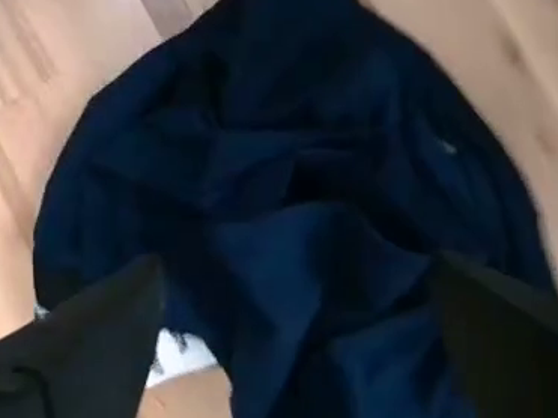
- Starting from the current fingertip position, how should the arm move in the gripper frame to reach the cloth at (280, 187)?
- Left: 0.3 centimeters, up: 0.2 centimeters, forward: 4.9 centimeters
